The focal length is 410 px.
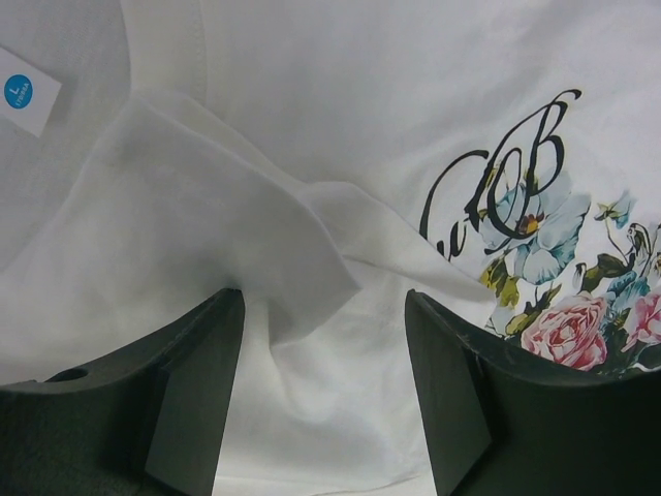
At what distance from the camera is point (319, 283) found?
5.89 inches

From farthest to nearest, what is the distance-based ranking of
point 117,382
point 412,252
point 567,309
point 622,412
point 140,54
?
1. point 567,309
2. point 412,252
3. point 140,54
4. point 117,382
5. point 622,412

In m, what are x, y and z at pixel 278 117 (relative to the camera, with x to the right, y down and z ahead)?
(-0.017, -0.043, 0.132)

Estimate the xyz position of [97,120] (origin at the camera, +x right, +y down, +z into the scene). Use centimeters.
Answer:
(-6.7, -3.7, 11.5)

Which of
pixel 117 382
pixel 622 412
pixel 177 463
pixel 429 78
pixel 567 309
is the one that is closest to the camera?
pixel 622 412

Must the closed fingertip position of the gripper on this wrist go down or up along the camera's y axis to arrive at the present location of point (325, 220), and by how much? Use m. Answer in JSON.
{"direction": "up", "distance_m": 0.029}

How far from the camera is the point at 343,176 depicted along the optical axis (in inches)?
5.75

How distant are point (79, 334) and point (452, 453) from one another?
11.9cm

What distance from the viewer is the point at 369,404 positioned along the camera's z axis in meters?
0.19

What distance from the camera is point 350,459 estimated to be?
7.33 inches

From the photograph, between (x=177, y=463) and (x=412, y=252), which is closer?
(x=177, y=463)

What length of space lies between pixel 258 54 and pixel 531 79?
10.7 centimetres

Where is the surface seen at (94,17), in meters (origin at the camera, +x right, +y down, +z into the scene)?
(-0.063, -0.062, 0.106)

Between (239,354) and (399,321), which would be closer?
(239,354)

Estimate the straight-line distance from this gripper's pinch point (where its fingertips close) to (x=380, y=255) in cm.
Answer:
3.0

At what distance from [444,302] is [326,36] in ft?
0.38

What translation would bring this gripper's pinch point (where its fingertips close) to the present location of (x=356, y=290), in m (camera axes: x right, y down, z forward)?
(0.013, -0.002, 0.008)

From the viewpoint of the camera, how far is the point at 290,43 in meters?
0.12

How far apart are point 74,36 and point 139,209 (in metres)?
0.05

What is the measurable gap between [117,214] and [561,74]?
0.568 ft

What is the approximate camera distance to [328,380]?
17.5 centimetres

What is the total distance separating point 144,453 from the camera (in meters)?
0.07

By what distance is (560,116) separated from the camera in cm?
16.9

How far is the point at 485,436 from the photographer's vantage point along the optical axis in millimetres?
75

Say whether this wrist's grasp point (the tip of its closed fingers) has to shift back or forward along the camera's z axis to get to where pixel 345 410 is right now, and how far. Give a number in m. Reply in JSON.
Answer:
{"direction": "forward", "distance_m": 0.034}

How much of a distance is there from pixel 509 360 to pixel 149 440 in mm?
71
